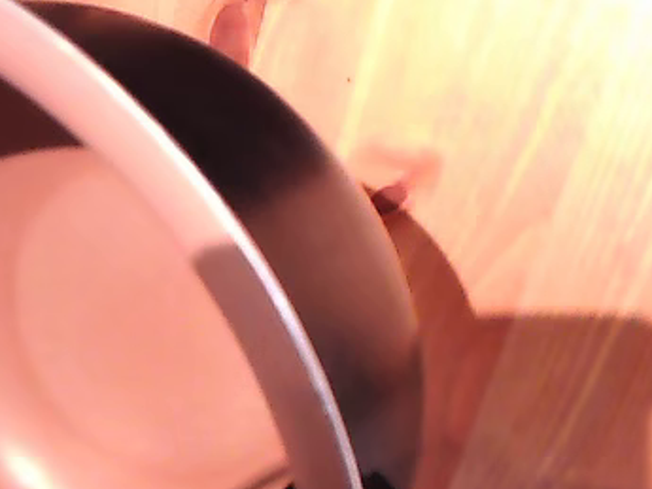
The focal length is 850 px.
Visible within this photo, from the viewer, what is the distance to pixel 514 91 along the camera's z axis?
1.111 feet

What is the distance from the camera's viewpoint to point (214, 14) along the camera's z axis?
1.210ft

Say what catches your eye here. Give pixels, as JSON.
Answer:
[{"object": "pot", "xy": [10, 384]}]

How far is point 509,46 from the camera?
0.337 metres

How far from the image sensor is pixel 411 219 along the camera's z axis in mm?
356

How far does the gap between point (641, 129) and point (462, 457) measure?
150 millimetres

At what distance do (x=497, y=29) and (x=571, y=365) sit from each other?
135 millimetres

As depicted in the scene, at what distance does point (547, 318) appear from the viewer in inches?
13.54

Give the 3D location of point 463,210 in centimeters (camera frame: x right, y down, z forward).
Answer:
(5.6, -1.4, 34.9)

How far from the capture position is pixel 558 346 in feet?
1.129

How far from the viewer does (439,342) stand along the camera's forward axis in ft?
1.172

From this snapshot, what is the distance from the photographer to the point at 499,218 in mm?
345

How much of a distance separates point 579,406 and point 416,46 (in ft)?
0.521

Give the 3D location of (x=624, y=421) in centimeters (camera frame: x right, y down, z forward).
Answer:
(11.9, 7.1, 34.0)

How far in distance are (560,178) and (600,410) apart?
0.094 meters
